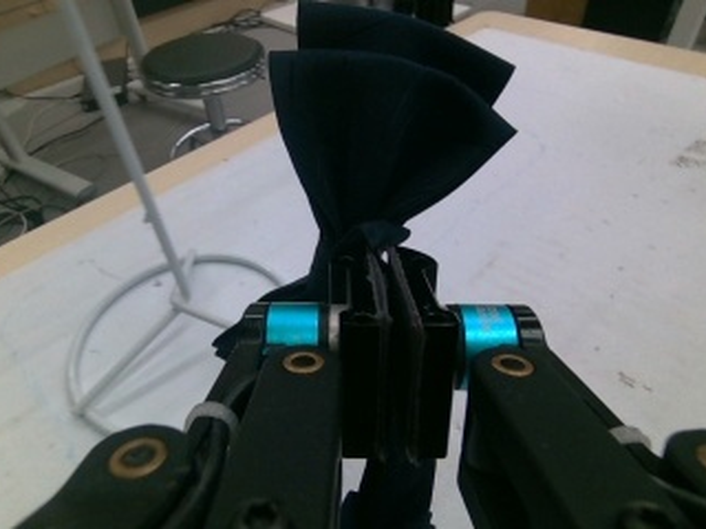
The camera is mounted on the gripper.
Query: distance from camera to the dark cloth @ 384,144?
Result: 9.8 centimeters.
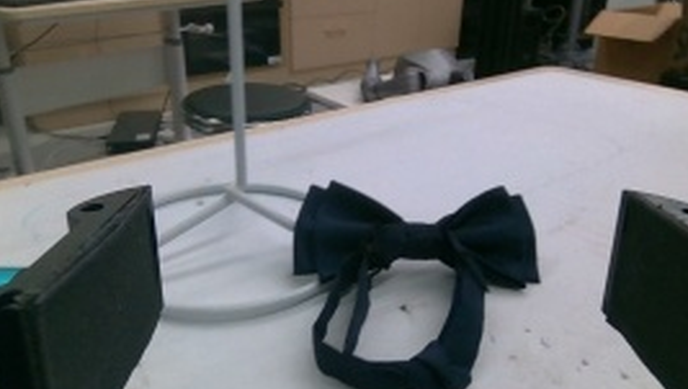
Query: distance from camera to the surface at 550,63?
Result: 330.6 centimeters.
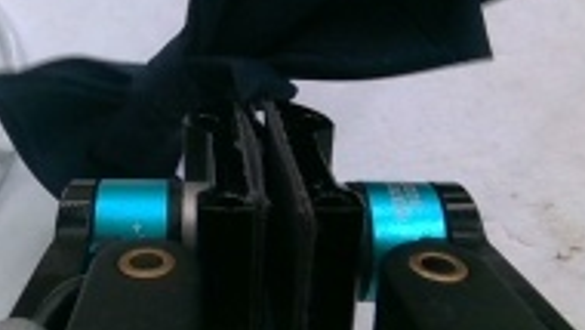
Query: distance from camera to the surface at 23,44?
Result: 20.1 centimeters.
